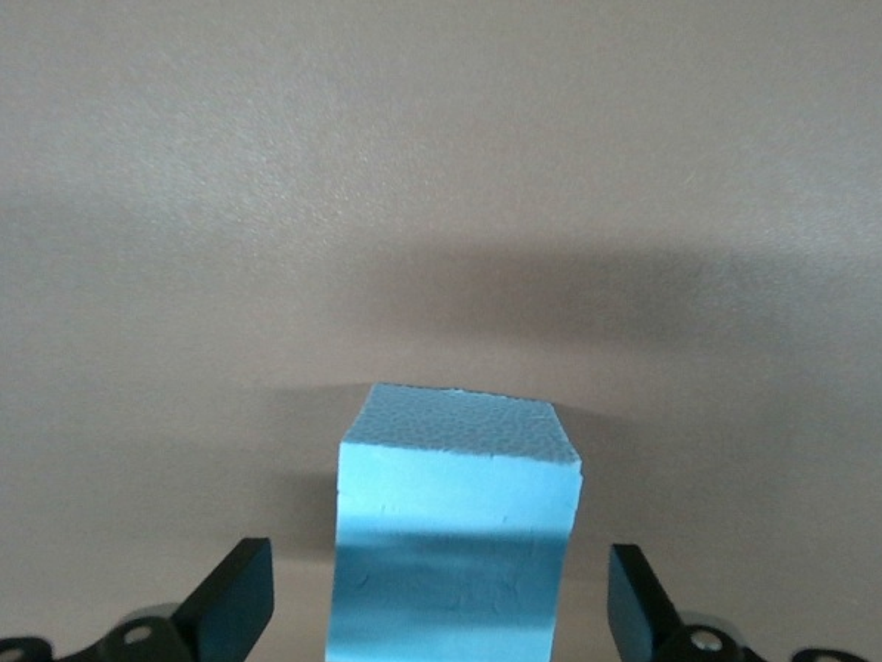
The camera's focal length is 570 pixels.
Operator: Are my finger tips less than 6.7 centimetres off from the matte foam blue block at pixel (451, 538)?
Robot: Yes
